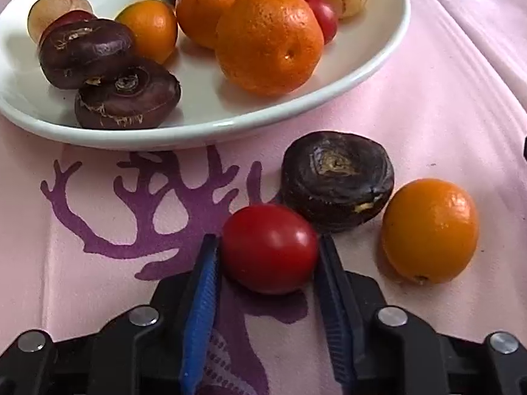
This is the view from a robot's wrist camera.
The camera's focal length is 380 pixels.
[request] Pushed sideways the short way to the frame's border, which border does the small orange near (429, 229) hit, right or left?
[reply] right
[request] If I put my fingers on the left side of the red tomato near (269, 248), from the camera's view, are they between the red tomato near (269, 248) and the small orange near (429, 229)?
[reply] no
